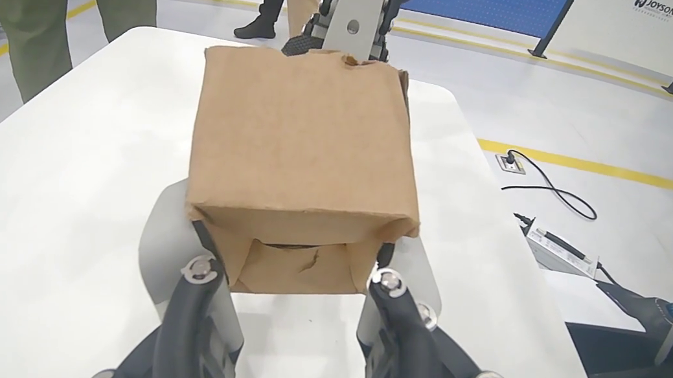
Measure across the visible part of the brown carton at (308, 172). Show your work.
True size ≈ 7.2 cm
Edges: (189, 165), (414, 179)
Size in pixels = √((414 − 189)² + (179 − 165)²) = 225 px
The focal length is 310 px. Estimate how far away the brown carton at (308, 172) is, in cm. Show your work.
Depth = focal length × true size / size in pixels = 310 × 7.2 / 225 = 9.9 cm
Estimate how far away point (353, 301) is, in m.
0.251
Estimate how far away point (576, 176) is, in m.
1.523
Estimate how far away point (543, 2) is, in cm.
241.2
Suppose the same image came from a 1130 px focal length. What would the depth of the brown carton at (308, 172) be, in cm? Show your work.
Depth = focal length × true size / size in pixels = 1130 × 7.2 / 225 = 36.2 cm
